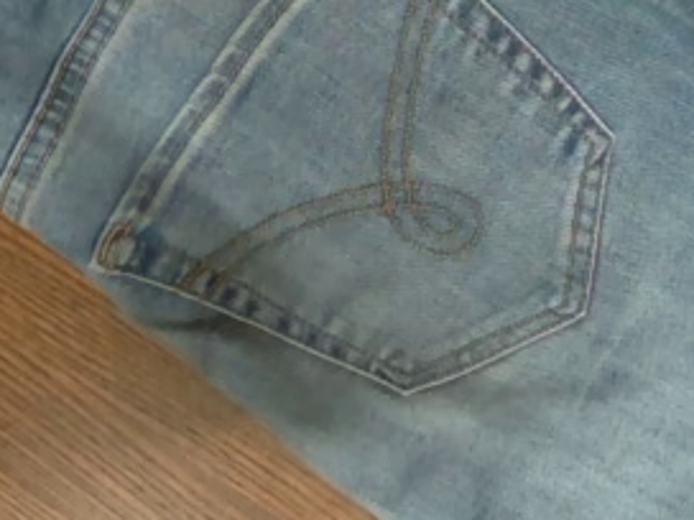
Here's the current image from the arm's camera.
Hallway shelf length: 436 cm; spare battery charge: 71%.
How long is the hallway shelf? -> 436 cm
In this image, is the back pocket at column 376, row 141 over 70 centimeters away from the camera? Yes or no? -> No
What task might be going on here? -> Possibly handling or folding clothing
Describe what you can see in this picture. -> A close view of faded blue denim with a stitched pocket, lying on a brown wood-grain surface.
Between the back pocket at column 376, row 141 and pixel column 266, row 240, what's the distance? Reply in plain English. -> Estimated: 5.2 centimeters.
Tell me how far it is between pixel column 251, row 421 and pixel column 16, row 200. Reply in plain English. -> Close to 11.6 centimeters.
